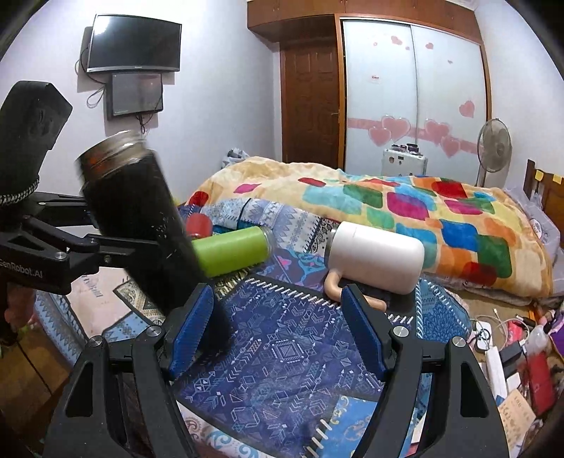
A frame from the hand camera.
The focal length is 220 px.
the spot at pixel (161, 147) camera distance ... 130.1 centimetres
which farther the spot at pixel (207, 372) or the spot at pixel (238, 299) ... the spot at pixel (238, 299)
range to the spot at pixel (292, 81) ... 234.6 centimetres
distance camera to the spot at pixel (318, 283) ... 31.8 centimetres
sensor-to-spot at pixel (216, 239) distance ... 32.6 centimetres
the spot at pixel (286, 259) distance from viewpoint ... 38.0 centimetres
